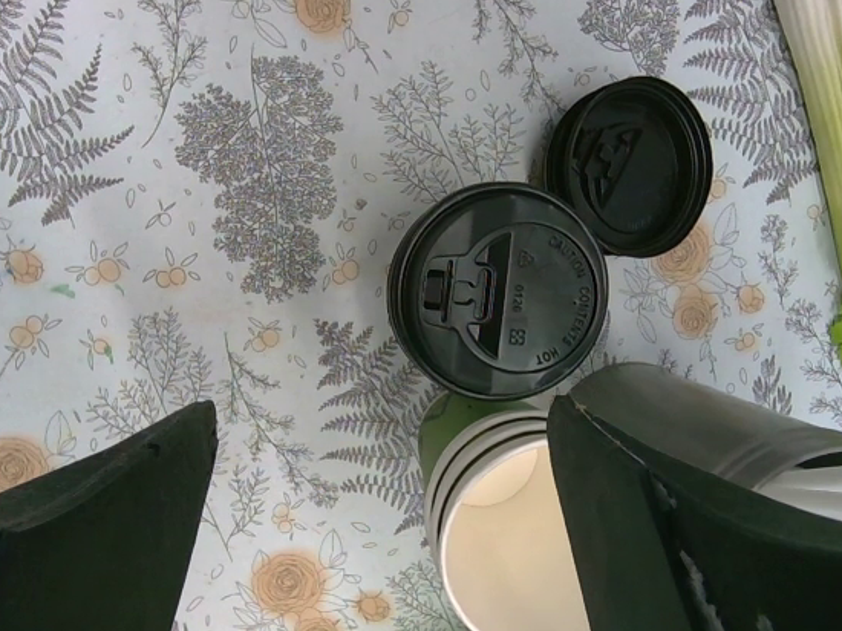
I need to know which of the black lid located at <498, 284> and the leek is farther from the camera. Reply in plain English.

Farther: the leek

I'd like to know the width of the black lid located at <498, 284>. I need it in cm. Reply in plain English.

Around 8.3 centimetres, I'd say.

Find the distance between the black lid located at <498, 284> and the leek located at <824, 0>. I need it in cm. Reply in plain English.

Around 26.5 centimetres, point to point.

